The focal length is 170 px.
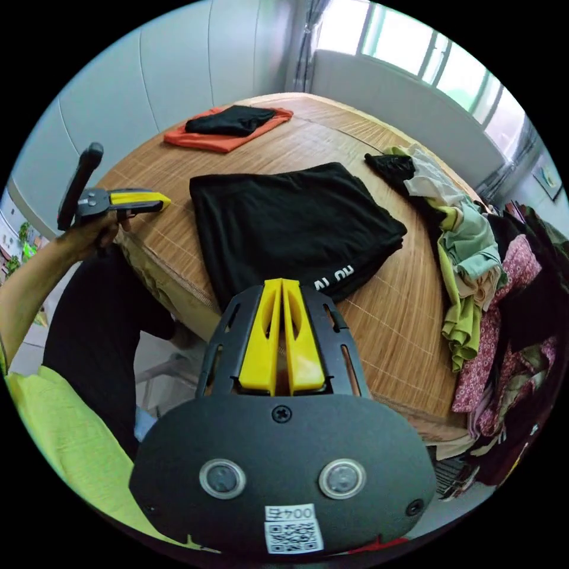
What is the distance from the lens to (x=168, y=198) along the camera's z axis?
0.287 metres

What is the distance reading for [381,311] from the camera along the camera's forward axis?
0.828 feet

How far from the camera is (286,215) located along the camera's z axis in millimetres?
263

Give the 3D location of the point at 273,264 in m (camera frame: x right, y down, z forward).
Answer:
(-0.014, -0.034, 0.232)

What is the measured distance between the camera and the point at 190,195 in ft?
0.883

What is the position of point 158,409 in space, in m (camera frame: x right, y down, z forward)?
(-0.641, 0.624, 0.556)

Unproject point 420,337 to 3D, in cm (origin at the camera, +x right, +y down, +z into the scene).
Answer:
(26.3, 9.5, 24.4)

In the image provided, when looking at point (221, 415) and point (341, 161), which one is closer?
point (221, 415)

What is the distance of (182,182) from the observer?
307 mm

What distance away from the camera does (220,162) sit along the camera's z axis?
341 mm

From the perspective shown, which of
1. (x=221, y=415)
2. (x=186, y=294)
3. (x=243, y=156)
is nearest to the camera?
(x=221, y=415)

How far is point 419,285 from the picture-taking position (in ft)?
0.928

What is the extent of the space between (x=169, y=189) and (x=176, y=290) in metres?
0.259

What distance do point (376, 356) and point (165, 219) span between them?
0.463m

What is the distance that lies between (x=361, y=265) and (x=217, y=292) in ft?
0.704

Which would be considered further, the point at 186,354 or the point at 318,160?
the point at 186,354

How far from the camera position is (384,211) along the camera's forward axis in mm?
269

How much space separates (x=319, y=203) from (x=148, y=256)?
33.5cm

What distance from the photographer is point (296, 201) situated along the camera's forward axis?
0.898 feet

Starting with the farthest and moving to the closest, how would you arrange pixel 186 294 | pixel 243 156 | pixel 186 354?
pixel 186 354, pixel 243 156, pixel 186 294

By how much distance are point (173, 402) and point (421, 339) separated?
0.988m

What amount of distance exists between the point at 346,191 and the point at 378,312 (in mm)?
232
